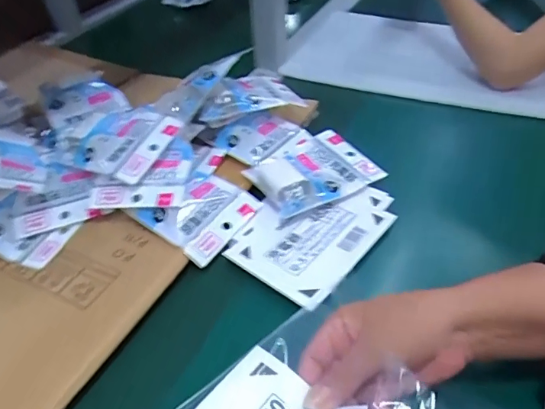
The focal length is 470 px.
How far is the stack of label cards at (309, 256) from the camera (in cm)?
47.3
